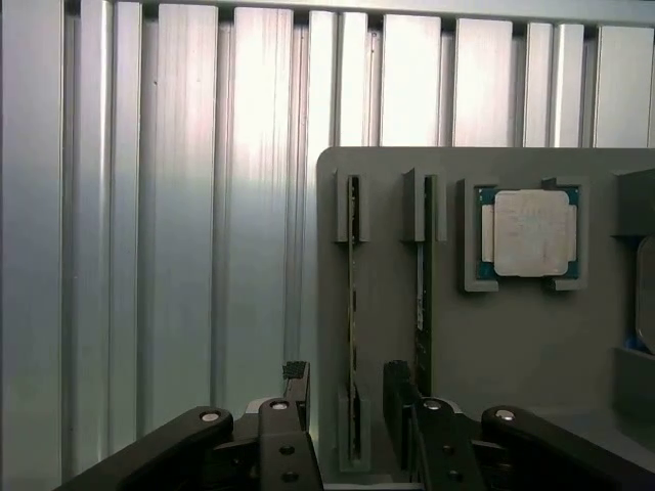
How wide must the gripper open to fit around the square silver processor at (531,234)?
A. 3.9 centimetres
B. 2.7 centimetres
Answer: A
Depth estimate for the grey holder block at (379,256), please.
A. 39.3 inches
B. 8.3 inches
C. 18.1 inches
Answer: B
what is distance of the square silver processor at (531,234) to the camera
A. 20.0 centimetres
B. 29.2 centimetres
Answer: A
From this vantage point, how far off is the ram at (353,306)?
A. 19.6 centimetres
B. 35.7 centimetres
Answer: A
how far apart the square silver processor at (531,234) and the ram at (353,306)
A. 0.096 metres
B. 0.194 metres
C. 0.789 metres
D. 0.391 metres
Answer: A
